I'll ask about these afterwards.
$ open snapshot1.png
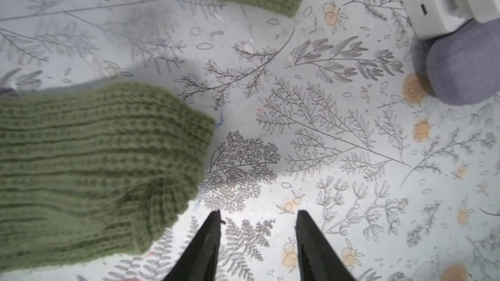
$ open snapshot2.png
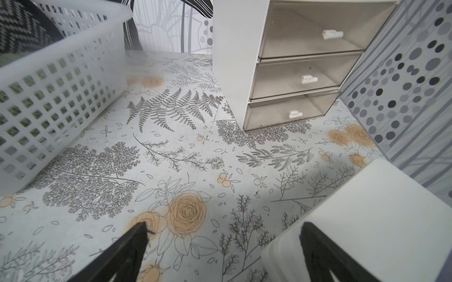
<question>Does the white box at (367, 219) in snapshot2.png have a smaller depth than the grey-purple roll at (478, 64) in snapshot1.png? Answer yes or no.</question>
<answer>Yes.</answer>
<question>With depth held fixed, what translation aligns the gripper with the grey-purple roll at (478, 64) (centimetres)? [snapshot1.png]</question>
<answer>17.2 right / 5.6 up</answer>
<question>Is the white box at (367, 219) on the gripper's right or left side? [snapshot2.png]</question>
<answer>right</answer>
